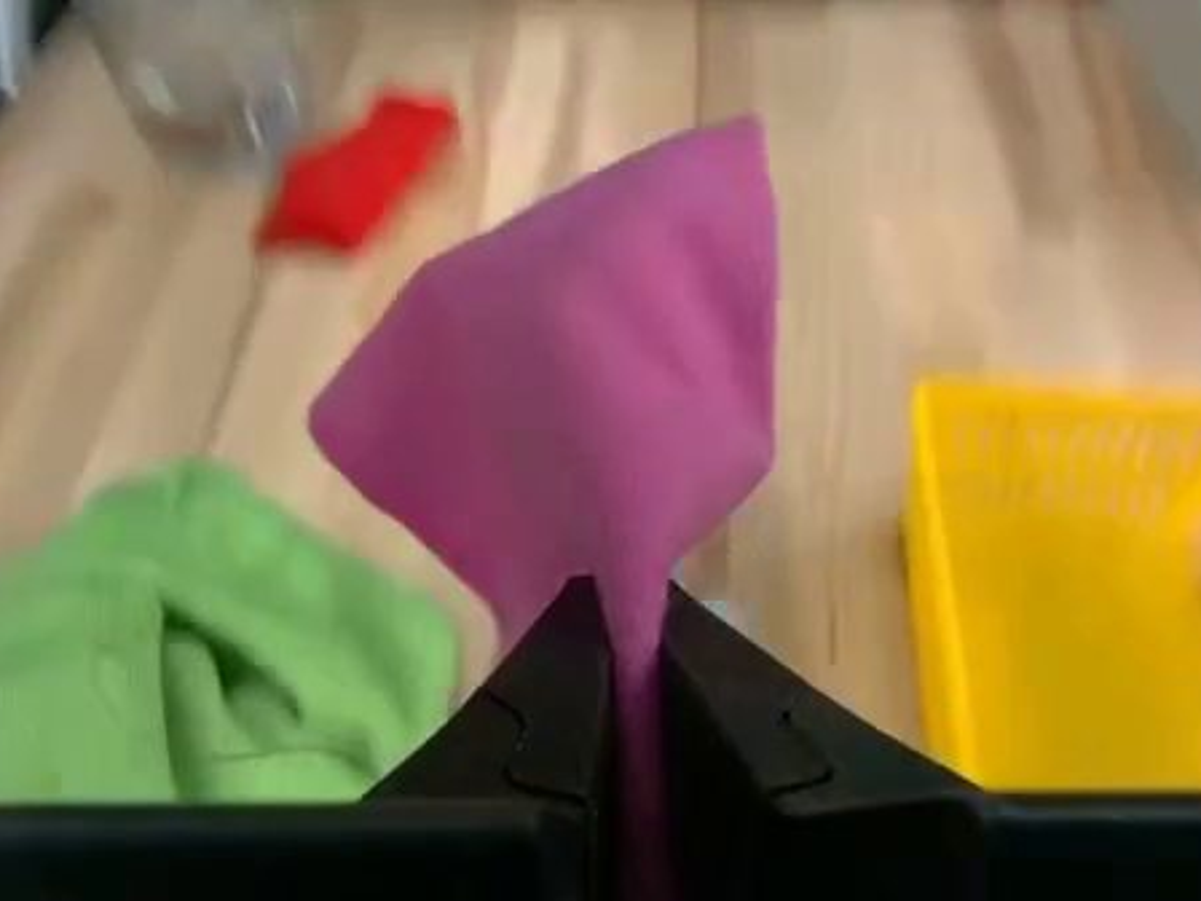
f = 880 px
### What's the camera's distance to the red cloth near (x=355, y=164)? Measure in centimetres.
40.5 centimetres

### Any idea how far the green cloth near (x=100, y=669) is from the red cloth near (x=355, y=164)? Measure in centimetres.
26.3 centimetres

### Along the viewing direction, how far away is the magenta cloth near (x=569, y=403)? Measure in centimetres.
10.8 centimetres

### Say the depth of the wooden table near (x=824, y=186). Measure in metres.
0.401 metres

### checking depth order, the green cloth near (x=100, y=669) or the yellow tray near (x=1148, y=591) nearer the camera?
the green cloth

